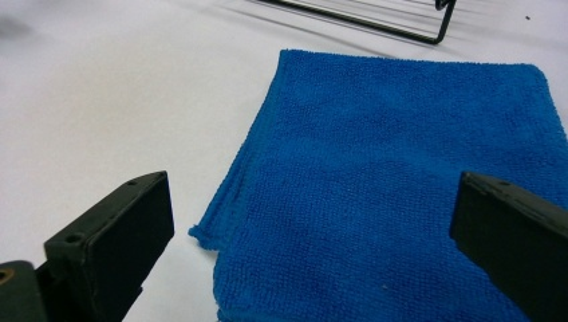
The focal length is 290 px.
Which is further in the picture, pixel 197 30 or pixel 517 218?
pixel 197 30

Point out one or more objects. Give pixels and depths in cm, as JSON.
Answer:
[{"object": "cloth", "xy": [402, 195], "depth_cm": 13.8}]

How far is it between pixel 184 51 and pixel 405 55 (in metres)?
0.18

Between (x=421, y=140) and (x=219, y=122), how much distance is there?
0.419ft

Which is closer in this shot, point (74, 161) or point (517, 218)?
point (517, 218)

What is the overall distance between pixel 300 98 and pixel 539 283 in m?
0.14

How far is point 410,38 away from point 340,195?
0.15m

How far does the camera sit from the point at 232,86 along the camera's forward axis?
0.22m

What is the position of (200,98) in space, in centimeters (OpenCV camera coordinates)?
(-6.3, -4.7, 21.9)

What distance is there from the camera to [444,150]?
0.491ft

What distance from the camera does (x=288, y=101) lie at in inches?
7.05

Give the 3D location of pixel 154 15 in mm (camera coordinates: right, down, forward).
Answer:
(-139, -156, 311)

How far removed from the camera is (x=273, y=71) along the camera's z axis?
22.3 centimetres

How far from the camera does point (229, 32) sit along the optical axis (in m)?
0.27

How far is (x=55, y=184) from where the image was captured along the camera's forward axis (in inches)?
7.61

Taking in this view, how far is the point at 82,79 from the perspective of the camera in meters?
0.26

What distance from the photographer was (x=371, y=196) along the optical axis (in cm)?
14.0

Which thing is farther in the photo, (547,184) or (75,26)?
(75,26)
